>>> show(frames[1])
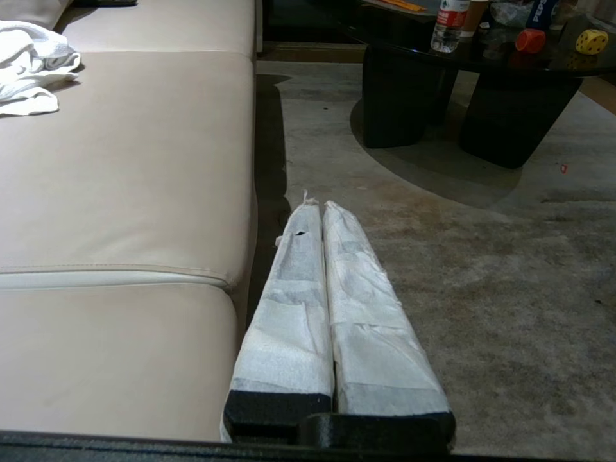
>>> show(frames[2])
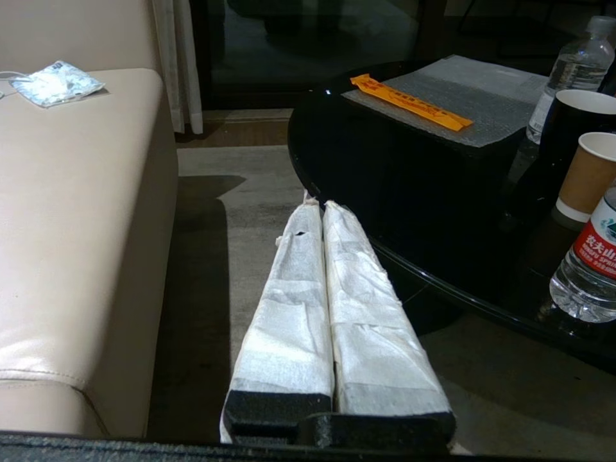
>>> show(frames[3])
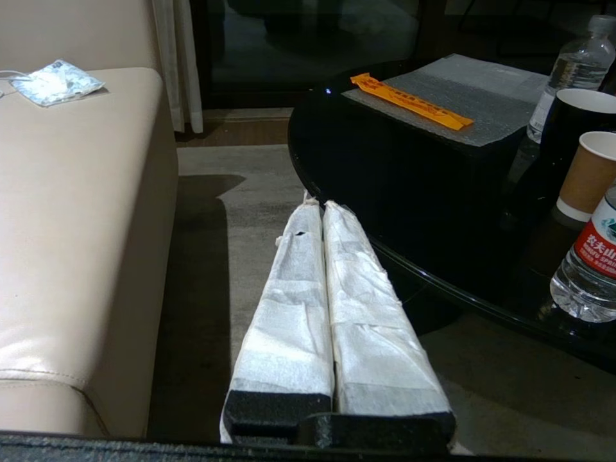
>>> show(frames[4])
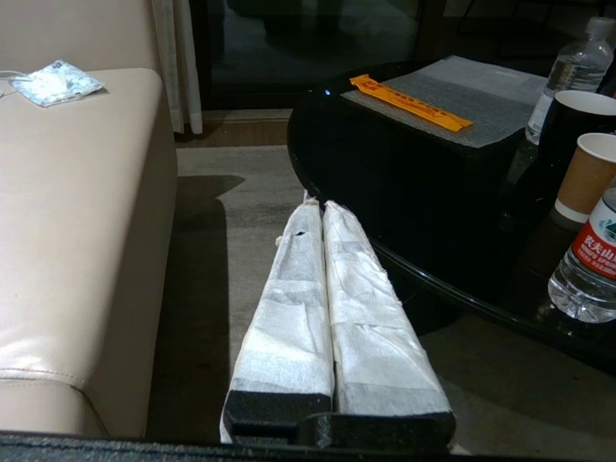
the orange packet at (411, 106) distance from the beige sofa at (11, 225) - 689 millimeters
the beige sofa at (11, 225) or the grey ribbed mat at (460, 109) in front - the beige sofa
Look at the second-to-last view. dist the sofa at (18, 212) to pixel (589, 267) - 639 millimeters
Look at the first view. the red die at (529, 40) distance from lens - 1100 millimeters
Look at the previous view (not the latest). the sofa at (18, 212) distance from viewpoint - 503 millimeters
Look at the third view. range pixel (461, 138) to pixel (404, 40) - 1185 millimeters
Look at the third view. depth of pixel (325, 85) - 894 millimeters
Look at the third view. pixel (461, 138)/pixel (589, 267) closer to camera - pixel (589, 267)
